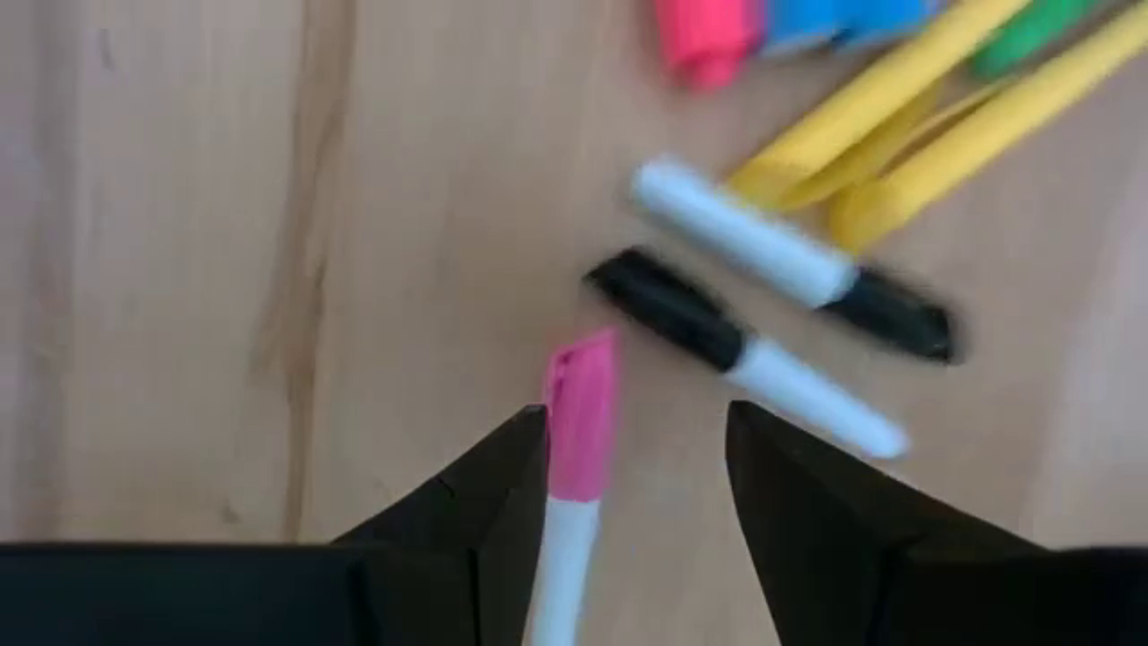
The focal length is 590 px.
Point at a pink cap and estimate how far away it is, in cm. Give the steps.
Pixel: (580, 395)
Edge pixels: (580, 343), (580, 501)
Apparent size = 501 - 343 = 158 px
Real size ≈ 3.8 cm
Depth = focal length × real size / apparent size = 590 × 3.8 / 158 = 14.2 cm
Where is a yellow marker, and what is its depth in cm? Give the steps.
Pixel: (894, 81)
Edge pixels: (862, 72), (893, 112)
Apparent size = √((893 - 862)² + (112 - 72)²) = 51 px
Real size ≈ 1.1 cm
Depth = focal length × real size / apparent size = 590 × 1.1 / 51 = 12.7 cm
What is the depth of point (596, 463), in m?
0.135
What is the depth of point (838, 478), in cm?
7.3
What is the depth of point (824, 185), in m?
0.128
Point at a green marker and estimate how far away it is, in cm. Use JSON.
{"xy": [1034, 34], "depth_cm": 12.8}
